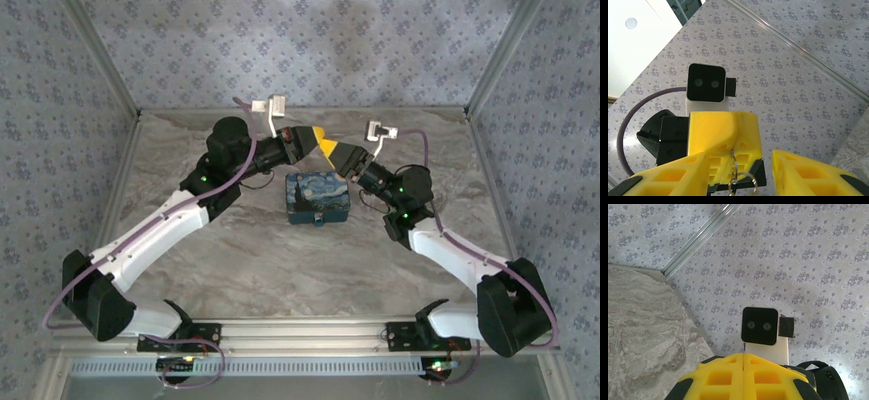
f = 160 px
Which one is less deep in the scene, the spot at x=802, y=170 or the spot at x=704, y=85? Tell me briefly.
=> The spot at x=802, y=170 is closest.
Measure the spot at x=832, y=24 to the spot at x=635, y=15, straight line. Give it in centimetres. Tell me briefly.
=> About 241.1 cm apart.
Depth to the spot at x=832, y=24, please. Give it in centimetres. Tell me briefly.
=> Depth: 56.5 cm.
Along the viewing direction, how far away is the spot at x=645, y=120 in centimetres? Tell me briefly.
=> That's 74.8 cm.
